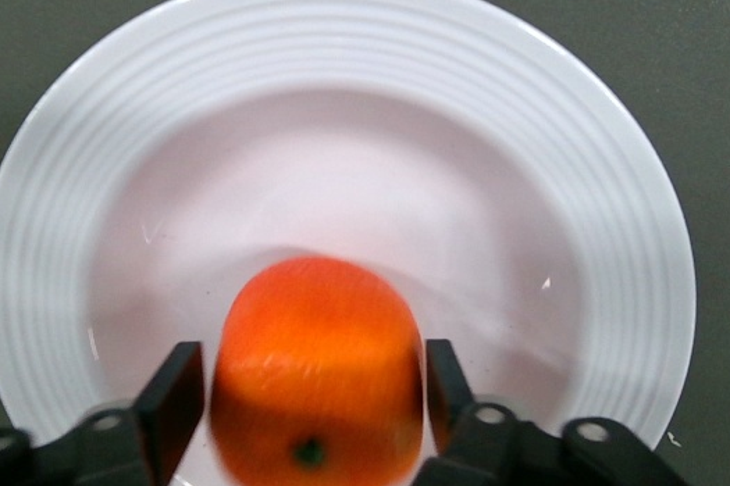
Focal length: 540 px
1. Of the orange and the plate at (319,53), which is nearer to your fingertips?
the orange
